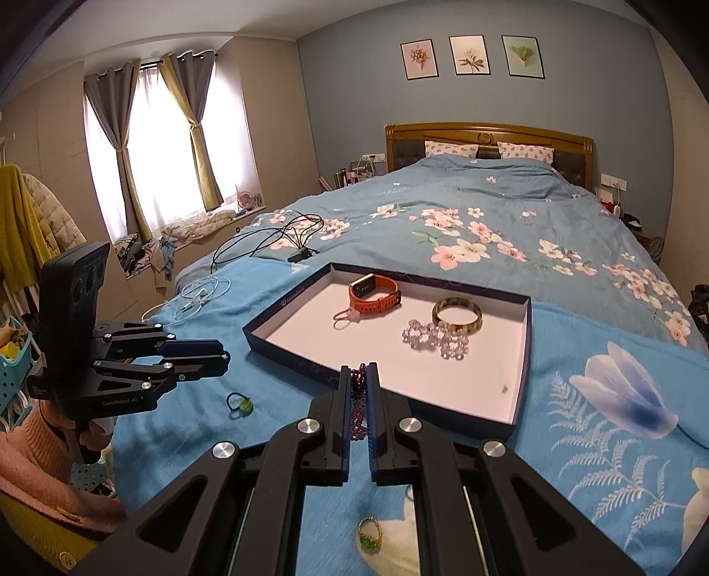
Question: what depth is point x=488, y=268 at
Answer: 52.1 centimeters.

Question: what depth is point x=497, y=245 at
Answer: 62.2 centimeters.

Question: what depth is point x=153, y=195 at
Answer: 174.7 centimeters.

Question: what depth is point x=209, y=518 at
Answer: 3.9 centimeters.

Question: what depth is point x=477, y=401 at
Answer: 21.4 centimeters.

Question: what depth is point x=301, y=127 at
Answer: 241.6 centimeters.

